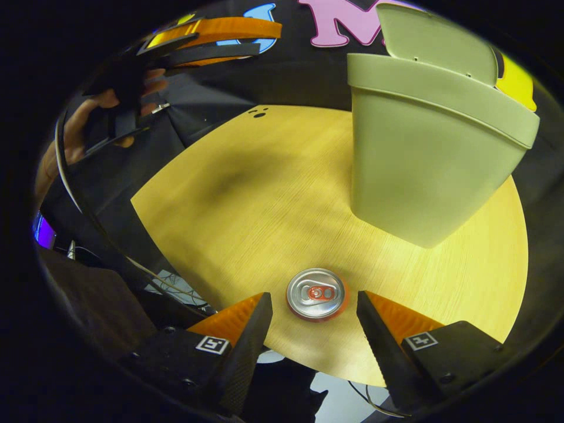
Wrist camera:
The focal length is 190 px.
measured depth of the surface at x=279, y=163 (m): 0.429
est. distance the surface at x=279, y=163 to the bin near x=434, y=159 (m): 0.345
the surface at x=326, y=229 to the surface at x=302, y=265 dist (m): 0.075
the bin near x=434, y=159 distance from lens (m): 0.121
